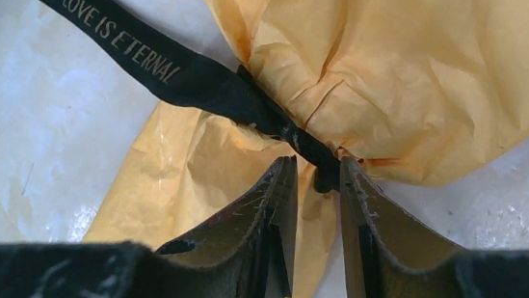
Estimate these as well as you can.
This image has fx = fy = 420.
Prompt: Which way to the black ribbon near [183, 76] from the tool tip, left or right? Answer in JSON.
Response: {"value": "left"}

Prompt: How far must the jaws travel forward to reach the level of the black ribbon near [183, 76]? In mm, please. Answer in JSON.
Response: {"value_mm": 35}

